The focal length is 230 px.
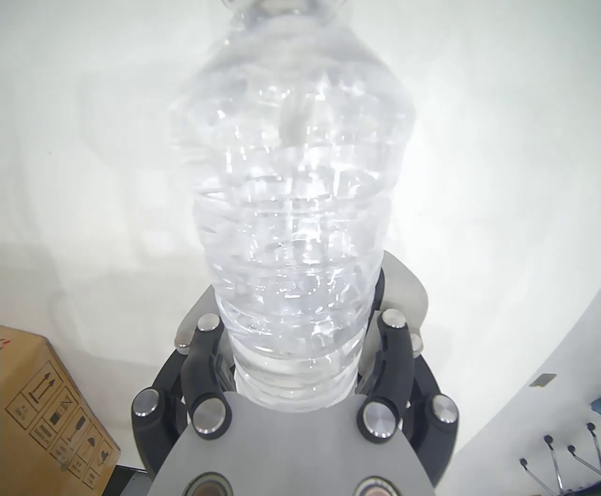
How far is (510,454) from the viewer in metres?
1.44
